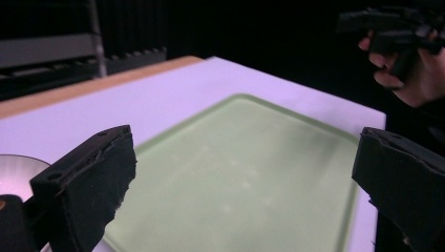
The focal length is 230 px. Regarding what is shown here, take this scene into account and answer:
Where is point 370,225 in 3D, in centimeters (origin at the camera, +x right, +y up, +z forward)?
(17.3, -11.5, 26.3)

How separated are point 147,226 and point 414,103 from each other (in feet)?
1.390

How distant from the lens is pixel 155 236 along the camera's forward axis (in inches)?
8.64

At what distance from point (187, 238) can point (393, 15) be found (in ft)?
1.264

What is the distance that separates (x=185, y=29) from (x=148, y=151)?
1317 mm

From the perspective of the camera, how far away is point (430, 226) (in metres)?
0.061

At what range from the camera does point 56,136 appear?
0.323 m

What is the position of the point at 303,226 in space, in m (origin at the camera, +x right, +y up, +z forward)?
(0.088, -0.110, 0.250)

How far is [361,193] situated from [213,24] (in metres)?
1.141

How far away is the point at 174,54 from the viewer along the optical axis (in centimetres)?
162.9

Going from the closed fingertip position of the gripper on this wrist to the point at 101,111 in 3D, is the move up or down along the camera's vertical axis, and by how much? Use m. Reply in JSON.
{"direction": "up", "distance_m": 0.032}

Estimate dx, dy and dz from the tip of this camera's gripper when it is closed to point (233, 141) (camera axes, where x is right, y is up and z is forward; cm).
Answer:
(0.8, -1.8, 25.0)

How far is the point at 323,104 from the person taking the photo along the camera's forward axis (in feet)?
1.769

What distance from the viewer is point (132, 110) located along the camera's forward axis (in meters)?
0.409

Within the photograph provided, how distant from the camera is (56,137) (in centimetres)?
32.0

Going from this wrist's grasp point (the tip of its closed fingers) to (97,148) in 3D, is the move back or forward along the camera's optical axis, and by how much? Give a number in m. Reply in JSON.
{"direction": "back", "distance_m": 0.050}

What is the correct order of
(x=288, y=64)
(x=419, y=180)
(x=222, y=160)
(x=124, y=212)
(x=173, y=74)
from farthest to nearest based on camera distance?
1. (x=288, y=64)
2. (x=173, y=74)
3. (x=222, y=160)
4. (x=124, y=212)
5. (x=419, y=180)

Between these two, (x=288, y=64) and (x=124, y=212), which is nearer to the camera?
(x=124, y=212)

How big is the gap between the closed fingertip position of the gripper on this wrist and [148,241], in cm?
16.3

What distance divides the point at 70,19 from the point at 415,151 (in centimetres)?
213.2

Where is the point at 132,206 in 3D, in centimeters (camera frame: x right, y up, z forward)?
(-9.6, -8.5, 24.2)

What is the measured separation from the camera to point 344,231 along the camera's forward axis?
24.5cm

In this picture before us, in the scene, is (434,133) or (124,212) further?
(434,133)

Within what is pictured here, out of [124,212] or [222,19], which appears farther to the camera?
[222,19]

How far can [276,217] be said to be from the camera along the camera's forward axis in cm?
25.5

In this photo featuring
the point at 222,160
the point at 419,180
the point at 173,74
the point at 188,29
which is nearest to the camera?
the point at 419,180

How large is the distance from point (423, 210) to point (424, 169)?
0.011 metres
